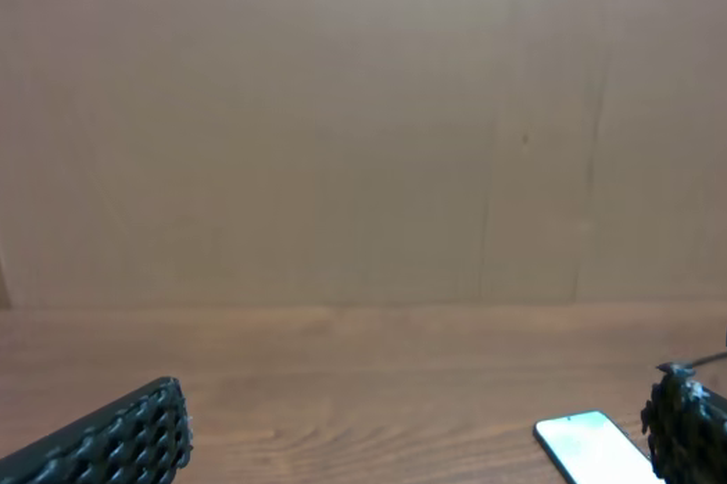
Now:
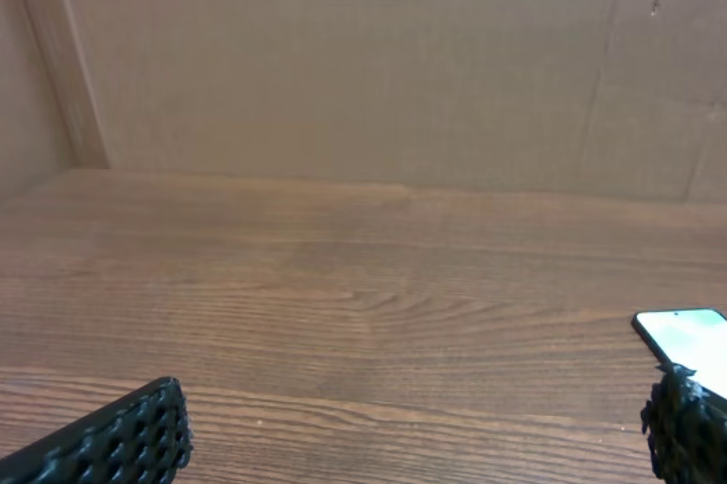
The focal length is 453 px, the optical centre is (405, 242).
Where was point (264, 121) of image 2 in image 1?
[183, 253]
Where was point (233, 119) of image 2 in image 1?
[152, 254]
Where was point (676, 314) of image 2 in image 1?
[569, 419]
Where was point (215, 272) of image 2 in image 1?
hidden
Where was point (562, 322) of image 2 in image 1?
[472, 439]
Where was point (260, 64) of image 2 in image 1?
[179, 202]
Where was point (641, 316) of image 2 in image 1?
[540, 425]
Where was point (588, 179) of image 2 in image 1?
[491, 288]
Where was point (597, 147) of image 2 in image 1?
[494, 261]
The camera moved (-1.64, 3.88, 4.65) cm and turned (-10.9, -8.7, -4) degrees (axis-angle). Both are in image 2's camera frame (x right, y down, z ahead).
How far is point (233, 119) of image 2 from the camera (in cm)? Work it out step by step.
In image 1: (152, 254)
Lens distortion: small
Corrected for the turn = (152, 254) rotated by (10.9, 8.7, 4) degrees = (235, 155)
Parallax in y = 155 - 119 = 36 px
Pixels from centre = 155 - 242 = -87 px
Depth = (focal length * move down - pixels from centre * move ahead) / parallax = (453 * 3.88 - (-87) * 4.65) / 36 = (1757.64 - (-404.55)) / 36 = 2162.19 / 36 = 60.1 cm
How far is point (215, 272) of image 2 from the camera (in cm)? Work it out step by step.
In image 1: hidden, so can't triangulate
Depth: about 43.1 cm
